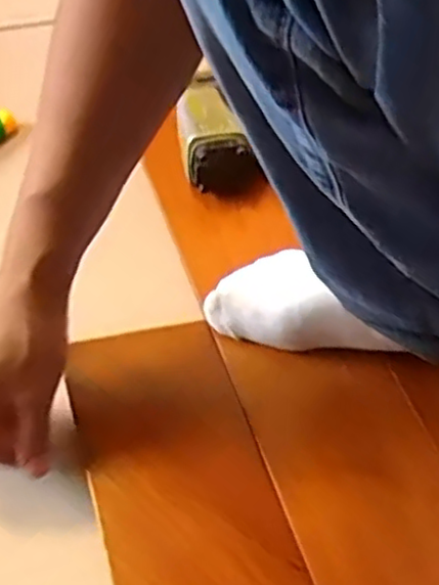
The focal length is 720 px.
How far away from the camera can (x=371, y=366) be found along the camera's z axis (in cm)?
55.8

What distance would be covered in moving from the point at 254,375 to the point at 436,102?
0.33 m

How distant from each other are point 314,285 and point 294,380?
7.6cm

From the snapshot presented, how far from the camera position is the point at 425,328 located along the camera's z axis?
0.49 meters

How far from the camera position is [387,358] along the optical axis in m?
0.57

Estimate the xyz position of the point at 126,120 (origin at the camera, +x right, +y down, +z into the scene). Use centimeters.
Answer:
(-5.6, -10.3, 45.2)

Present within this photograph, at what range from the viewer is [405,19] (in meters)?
0.24

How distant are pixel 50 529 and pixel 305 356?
231mm

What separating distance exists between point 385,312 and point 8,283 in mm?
239

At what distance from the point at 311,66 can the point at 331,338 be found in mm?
323

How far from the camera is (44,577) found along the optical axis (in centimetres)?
47.6

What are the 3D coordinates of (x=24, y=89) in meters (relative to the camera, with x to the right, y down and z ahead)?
(-0.284, -0.292, 1.102)

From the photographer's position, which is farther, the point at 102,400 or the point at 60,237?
the point at 102,400

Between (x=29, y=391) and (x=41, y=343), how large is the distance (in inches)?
1.31

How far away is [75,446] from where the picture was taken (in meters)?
0.51

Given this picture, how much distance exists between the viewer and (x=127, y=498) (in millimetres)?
480

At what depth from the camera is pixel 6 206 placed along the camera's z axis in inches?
31.06

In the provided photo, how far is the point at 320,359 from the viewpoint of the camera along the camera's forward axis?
56.7cm

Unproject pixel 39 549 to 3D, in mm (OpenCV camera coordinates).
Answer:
(-123, 177, 486)
